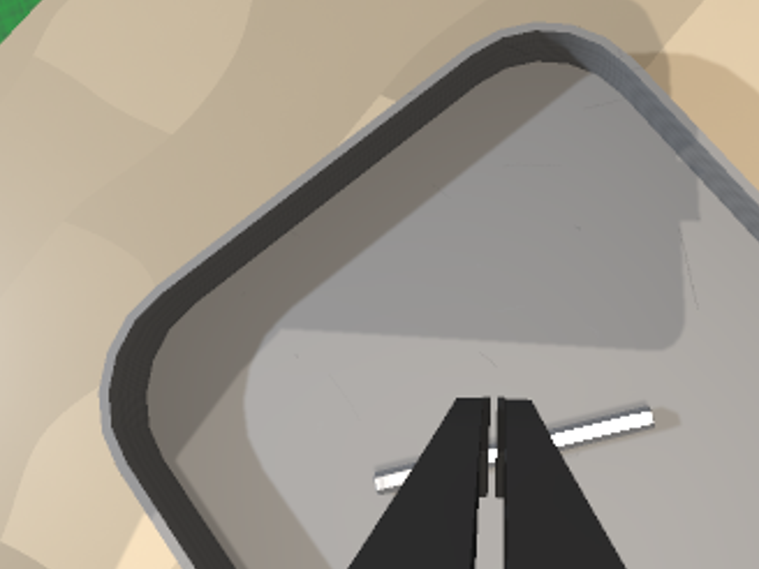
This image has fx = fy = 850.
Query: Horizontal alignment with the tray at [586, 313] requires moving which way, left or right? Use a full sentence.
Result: For alignment with the tray at [586, 313], the direction of travel is right.
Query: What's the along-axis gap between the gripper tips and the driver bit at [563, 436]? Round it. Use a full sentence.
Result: In the gripper's forward direction, the gap from the tips to the driver bit at [563, 436] measures 0.07 m.
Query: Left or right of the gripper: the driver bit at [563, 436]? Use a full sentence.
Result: To bring the tool in line with the driver bit at [563, 436], nudge it right.
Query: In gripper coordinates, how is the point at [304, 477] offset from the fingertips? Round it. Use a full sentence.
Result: Using the gripper's own axes, the move from the fingertips to the point at [304, 477] is 0.04 m to the left, 0.05 m down and 0.07 m forward.
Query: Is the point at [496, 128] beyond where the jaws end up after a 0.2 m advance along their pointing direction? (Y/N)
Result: N
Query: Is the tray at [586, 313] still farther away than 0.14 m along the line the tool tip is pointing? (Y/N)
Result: N
